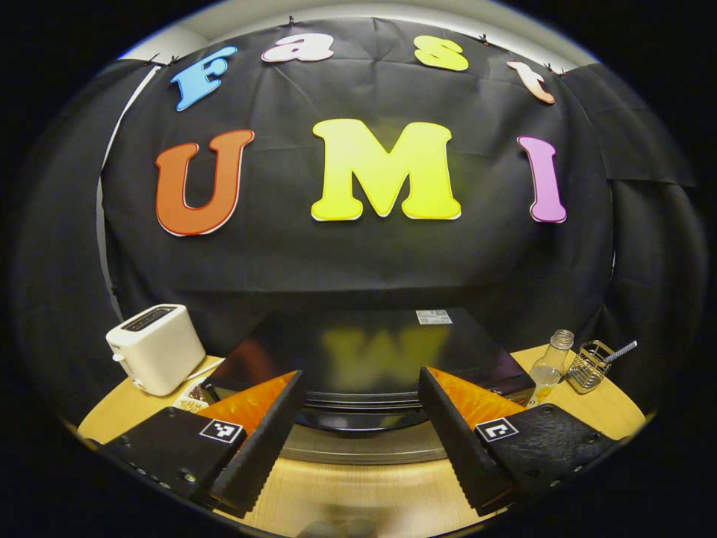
Taking depth into account, the glossy black box-shaped electric oven near <367, 351> and the spot at pixel <332, 405> are 8 cm apart.
Taking depth into account, the spot at pixel <251, 180> and the spot at pixel <187, 219> are 19 cm apart.
Taking depth into account, the spot at pixel <478, 128> and the spot at pixel <438, 373> are 61 cm apart.
Taking depth into account, the spot at pixel <447, 282> and the spot at pixel <297, 158> are 45 cm apart.
Between the glossy black box-shaped electric oven near <367, 351> and the spot at pixel <297, 158>, the nearer to the camera turns out to be the glossy black box-shaped electric oven near <367, 351>.
In the depth comparison of the spot at pixel <332, 405> and the spot at pixel <251, 180>, the closer one is the spot at pixel <332, 405>.
From where the picture was taken, the spot at pixel <438, 373> is about 13 cm away.
